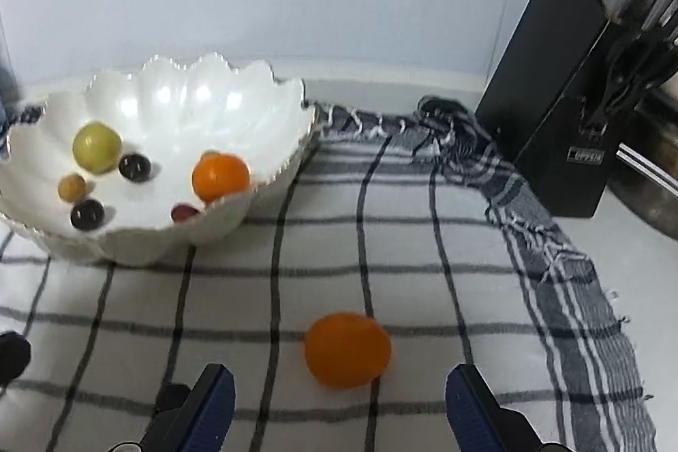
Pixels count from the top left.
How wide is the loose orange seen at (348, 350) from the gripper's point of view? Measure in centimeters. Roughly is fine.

Roughly 5cm.

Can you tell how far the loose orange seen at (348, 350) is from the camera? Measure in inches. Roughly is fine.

Roughly 8in.

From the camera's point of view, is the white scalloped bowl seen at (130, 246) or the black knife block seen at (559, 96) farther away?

The black knife block.

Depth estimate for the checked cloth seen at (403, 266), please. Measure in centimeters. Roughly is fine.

Roughly 30cm.

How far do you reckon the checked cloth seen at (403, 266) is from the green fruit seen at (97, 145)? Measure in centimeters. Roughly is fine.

Roughly 28cm.

